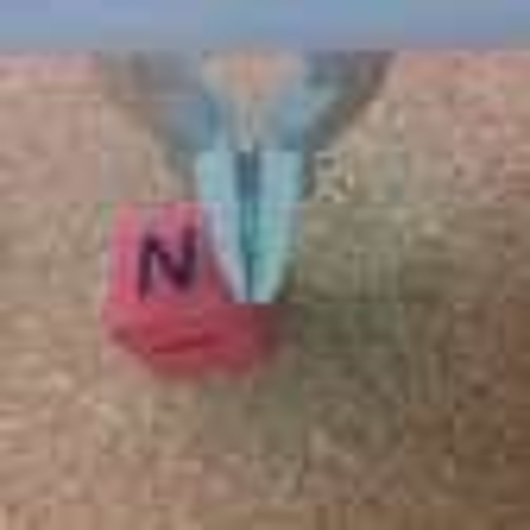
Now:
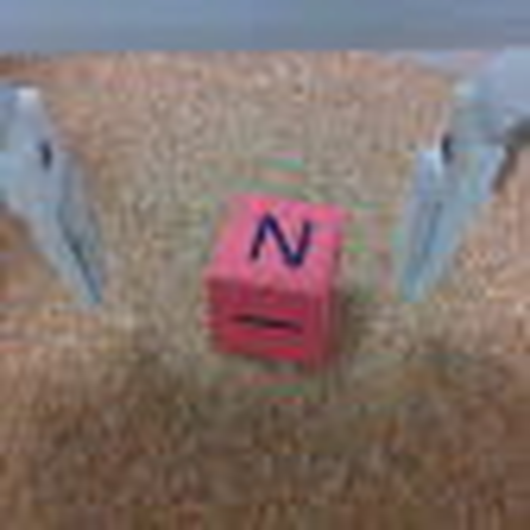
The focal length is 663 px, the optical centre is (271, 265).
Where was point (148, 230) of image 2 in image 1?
[54, 276]
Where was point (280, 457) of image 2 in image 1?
[232, 472]
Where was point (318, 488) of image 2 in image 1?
[273, 492]
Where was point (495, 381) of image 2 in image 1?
[422, 316]
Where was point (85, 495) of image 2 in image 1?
out of view
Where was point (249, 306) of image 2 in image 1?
[148, 341]
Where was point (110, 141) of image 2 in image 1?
out of view
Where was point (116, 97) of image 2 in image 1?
out of view
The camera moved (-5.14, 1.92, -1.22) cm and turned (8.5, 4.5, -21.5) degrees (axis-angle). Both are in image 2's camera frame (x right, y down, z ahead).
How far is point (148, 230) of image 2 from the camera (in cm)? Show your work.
In image 1: (54, 276)
Lens distortion: small
With the camera's turn undone = (54, 276) rotated by (-8.5, -4.5, 21.5) degrees = (-12, 281)
Shift in x = -12 − 148 = -160 px
Pixels from centre = -12 − 271 = -283 px
Depth = (focal length × move right − pixels from centre × move ahead) / shift = (663 × (-5.14) − (-283) × (-1.22)) / (-160) = (-3407.82 − 345.26) / (-160) = -3753.08 / (-160) = 23.5 cm
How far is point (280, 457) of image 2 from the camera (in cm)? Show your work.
In image 1: (232, 472)
Lens distortion: small
With the camera's turn undone = (232, 472) rotated by (-8.5, -4.5, 21.5) degrees = (79, 546)
Shift in x = 79 − 280 = -201 px
Pixels from centre = 79 − 271 = -192 px
Depth = (focal length × move right − pixels from centre × move ahead) / shift = (663 × (-5.14) − (-192) × (-1.22)) / (-201) = (-3407.82 − 234.24) / (-201) = -3642.06 / (-201) = 18.1 cm
